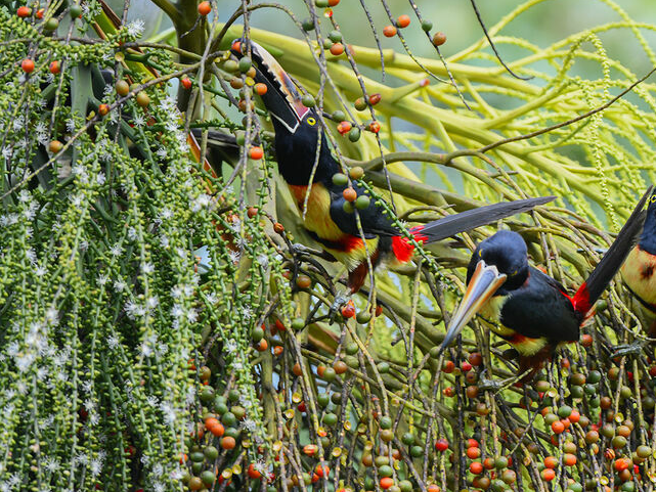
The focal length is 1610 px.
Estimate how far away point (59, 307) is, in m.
1.331
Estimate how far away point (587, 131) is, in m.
1.619
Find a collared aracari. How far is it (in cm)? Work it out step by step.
Location: (329, 188)
Endpoints: (231, 50), (430, 241)
Span in the image = sqrt((430 - 231)**2 + (241 - 50)**2) = 276 px
True span ~ 26.5 cm
Distance from the camera = focal length * true span / span in the image = 1610 * 26.5 / 276 = 154.6 cm
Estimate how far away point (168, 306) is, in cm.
136.3
